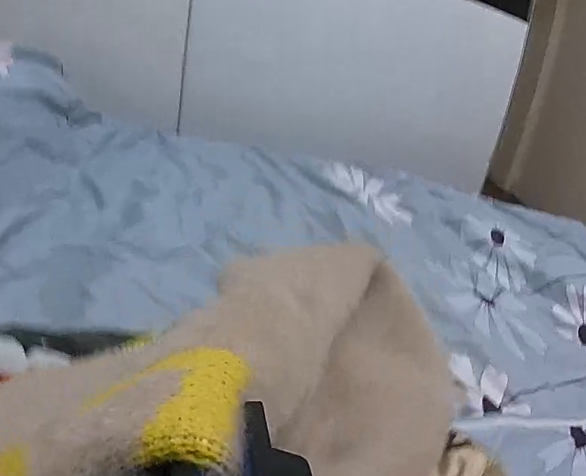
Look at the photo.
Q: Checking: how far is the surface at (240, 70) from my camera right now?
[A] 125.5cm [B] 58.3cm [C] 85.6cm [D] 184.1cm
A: A
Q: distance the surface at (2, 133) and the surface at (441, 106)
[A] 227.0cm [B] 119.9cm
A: B
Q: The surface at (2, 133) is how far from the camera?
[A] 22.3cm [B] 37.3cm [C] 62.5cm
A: C
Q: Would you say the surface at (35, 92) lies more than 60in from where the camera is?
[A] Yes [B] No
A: B
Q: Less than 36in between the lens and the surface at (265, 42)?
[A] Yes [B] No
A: B
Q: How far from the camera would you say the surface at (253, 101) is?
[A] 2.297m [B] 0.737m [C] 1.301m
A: C
